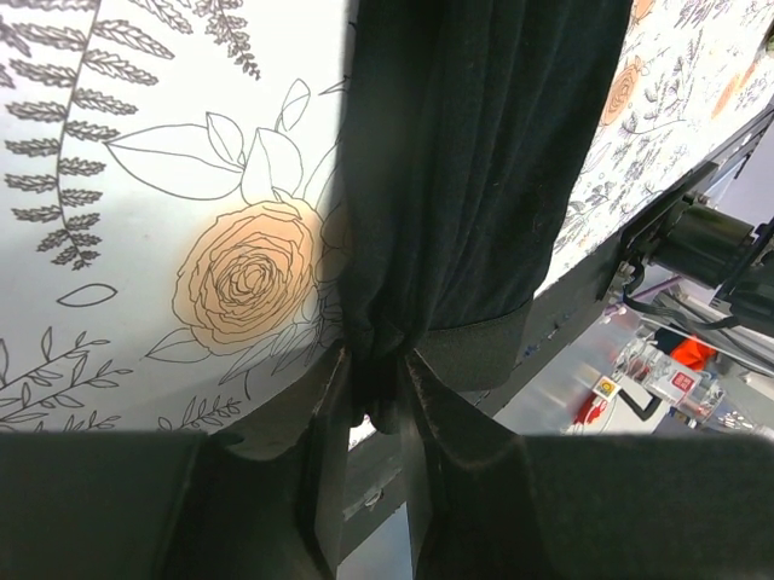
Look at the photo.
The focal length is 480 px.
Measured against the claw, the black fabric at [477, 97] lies right.
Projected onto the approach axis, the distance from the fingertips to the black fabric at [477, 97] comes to 0.8cm.
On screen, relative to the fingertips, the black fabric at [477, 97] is higher.
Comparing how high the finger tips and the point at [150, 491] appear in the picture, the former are higher.
